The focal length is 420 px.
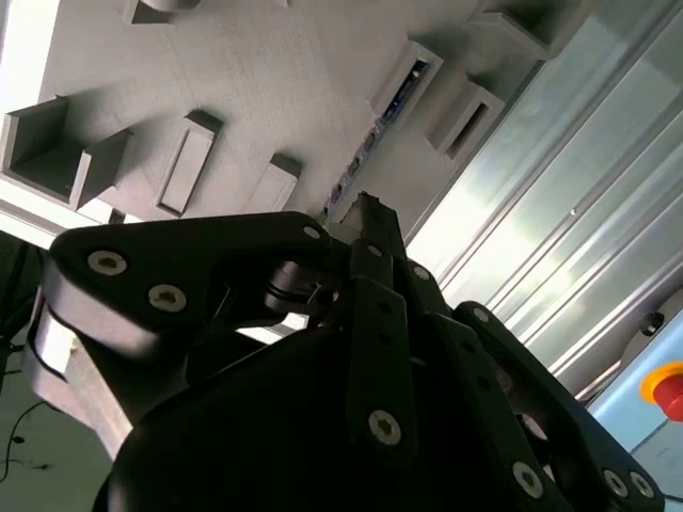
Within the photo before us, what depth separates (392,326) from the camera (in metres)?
0.092

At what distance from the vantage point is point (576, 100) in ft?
0.722

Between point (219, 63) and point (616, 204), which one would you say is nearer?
point (219, 63)

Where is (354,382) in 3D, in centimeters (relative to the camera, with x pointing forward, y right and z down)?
(7.3, 0.2, 2.2)

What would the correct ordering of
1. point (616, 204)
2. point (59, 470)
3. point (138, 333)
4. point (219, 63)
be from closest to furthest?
point (138, 333) → point (219, 63) → point (616, 204) → point (59, 470)

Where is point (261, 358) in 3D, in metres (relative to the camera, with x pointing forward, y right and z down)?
(0.078, -0.014, 0.020)

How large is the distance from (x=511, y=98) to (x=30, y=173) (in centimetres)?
24.3

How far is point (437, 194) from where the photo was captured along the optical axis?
0.241m

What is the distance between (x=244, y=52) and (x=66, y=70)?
0.297ft

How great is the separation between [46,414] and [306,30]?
170.0 cm

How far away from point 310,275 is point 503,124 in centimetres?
16.8

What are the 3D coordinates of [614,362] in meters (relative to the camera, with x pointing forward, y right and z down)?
(0.309, 0.202, 0.081)

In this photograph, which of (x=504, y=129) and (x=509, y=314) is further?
(x=509, y=314)

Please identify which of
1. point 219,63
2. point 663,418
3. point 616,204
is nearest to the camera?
point 219,63

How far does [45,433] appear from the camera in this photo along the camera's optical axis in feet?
4.822

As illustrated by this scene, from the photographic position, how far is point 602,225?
0.256 metres

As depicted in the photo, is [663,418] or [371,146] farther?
[663,418]

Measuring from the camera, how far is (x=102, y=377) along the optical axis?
69mm

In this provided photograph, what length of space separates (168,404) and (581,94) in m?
0.241

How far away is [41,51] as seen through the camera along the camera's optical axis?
20.9 centimetres

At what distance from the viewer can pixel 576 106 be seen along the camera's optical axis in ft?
0.726

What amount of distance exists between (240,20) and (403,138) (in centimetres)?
9.8

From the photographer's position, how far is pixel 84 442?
149.8 cm
